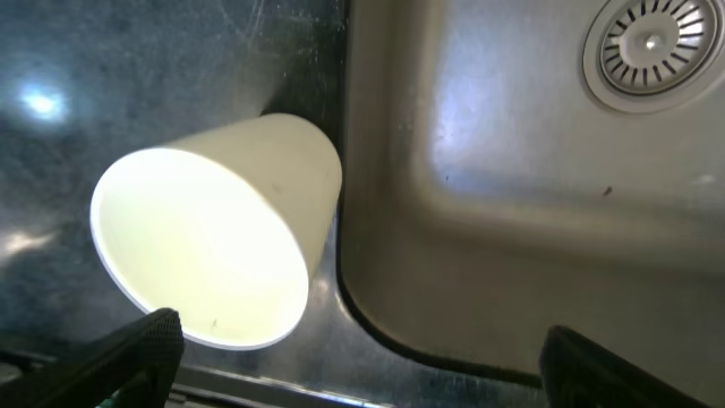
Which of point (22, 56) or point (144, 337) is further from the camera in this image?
point (22, 56)

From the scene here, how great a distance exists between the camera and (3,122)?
235 millimetres

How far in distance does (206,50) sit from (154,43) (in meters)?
0.029

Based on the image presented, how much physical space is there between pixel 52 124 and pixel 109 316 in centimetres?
17.8

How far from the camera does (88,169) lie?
239mm

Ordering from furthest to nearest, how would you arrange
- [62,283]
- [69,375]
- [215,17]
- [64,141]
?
[62,283] → [64,141] → [215,17] → [69,375]

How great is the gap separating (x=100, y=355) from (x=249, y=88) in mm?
150

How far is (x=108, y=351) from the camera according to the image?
0.072 meters

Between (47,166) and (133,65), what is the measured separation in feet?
0.367

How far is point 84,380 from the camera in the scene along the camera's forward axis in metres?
0.064

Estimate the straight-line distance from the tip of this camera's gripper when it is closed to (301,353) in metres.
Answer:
0.223

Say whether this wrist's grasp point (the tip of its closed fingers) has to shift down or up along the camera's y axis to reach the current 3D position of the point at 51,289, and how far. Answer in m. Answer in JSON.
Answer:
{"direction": "down", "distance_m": 0.043}

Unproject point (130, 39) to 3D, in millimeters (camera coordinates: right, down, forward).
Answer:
(-120, -88, 190)

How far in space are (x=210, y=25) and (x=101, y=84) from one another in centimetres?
8.1

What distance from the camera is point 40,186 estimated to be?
0.845ft

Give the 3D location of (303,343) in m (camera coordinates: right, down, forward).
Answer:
(-0.047, 0.107, 0.291)

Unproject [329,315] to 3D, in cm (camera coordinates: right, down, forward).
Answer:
(-2.5, 7.8, 26.8)

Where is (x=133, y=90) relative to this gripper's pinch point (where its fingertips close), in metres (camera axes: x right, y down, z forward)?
(-0.129, -0.095, 0.107)

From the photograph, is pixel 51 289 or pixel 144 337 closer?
pixel 144 337

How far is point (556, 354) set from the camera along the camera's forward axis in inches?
3.56

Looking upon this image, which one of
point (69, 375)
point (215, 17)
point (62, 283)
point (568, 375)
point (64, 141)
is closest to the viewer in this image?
point (69, 375)

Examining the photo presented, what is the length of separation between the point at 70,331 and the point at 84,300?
0.060m

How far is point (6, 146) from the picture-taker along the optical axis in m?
0.244

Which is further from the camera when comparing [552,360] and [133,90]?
[133,90]

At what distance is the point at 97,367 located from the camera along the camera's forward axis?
0.068 meters

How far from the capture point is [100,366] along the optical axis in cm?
6.8

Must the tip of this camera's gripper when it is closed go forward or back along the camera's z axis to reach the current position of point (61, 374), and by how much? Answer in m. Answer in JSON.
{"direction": "back", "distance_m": 0.035}
